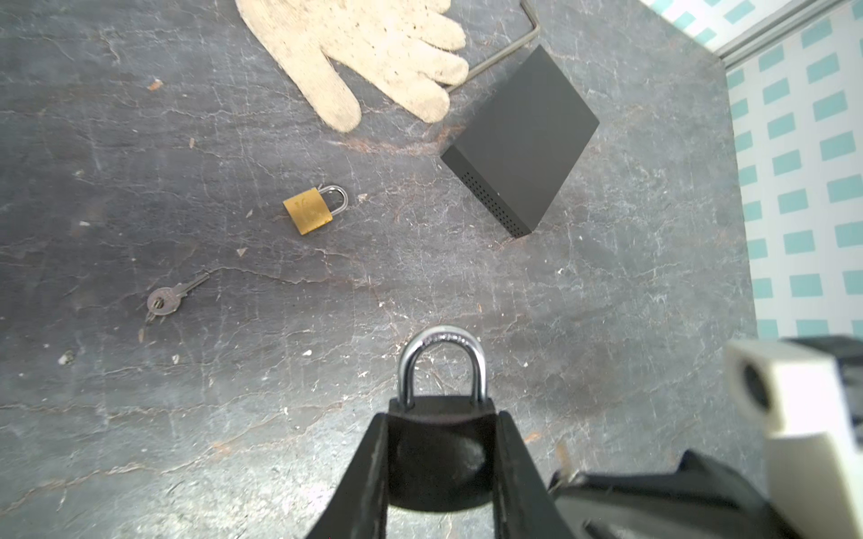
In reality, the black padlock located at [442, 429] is 3.0 centimeters wide.
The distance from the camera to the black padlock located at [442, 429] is 8.0 centimeters.
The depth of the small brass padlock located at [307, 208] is 20.7 centimeters.
